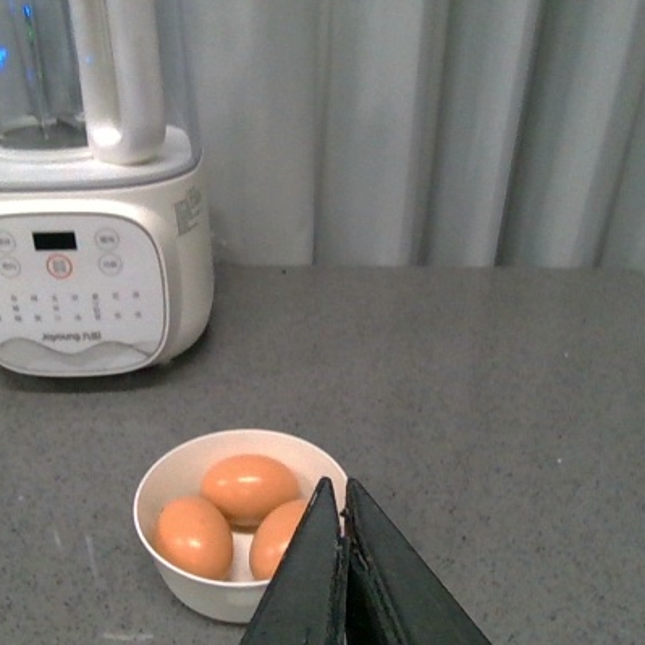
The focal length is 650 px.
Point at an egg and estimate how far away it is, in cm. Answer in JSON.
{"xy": [191, 535], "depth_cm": 33.7}
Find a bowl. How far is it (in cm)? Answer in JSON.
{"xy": [230, 600], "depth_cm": 31.8}
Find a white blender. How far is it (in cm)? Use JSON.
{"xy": [80, 162], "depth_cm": 47.1}
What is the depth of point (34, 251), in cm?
46.0
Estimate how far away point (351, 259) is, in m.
0.754
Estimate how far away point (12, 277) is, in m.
0.469
